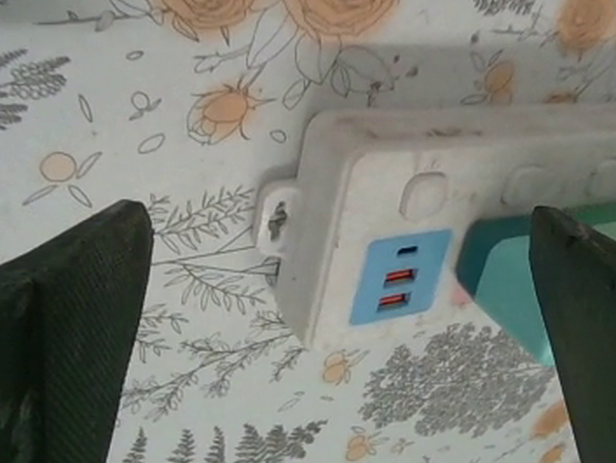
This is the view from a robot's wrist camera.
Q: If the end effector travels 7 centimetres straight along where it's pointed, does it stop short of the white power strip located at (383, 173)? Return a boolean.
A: false
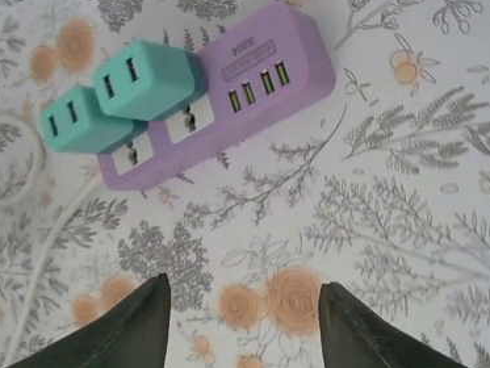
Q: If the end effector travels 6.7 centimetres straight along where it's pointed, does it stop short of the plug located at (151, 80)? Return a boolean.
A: true
